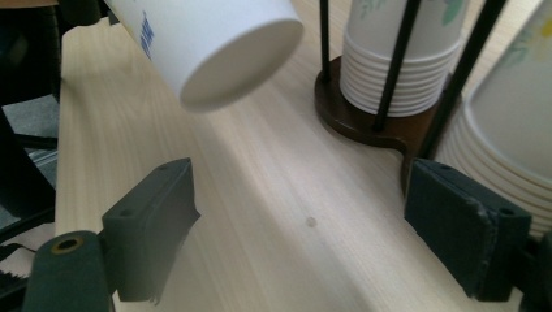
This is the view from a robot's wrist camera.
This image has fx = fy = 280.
Is the distance from the camera to the spot at (251,120) smaller than the distance from the camera to the spot at (190,44)? Reply YES or NO.

NO

